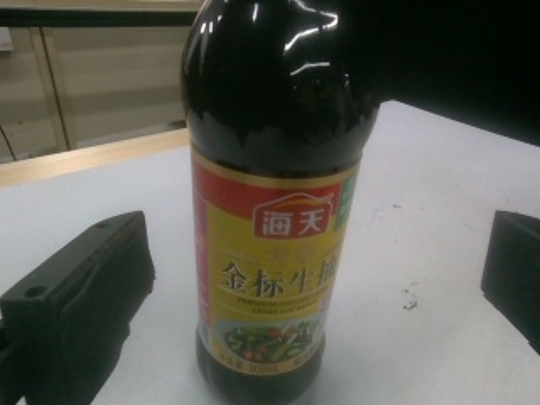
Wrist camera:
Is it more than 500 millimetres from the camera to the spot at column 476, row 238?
Nope
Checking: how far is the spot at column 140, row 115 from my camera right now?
About 1565 millimetres
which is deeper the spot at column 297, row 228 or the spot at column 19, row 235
The spot at column 19, row 235
